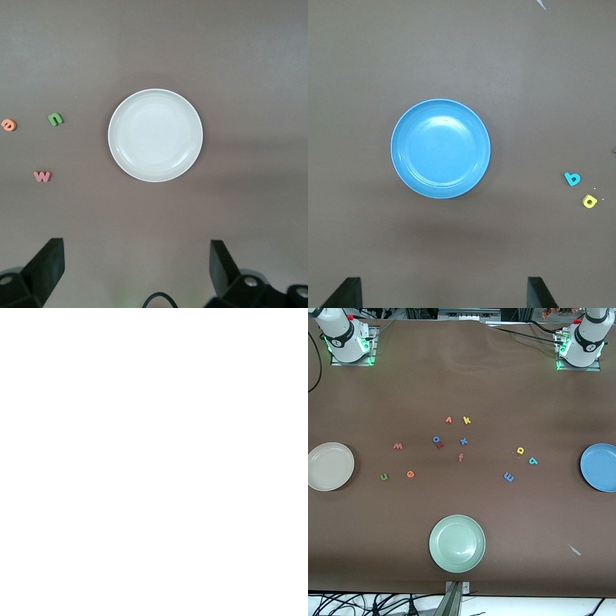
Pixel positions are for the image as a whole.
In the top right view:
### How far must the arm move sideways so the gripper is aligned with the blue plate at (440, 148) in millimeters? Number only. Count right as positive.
-37

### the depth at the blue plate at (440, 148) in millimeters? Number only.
575

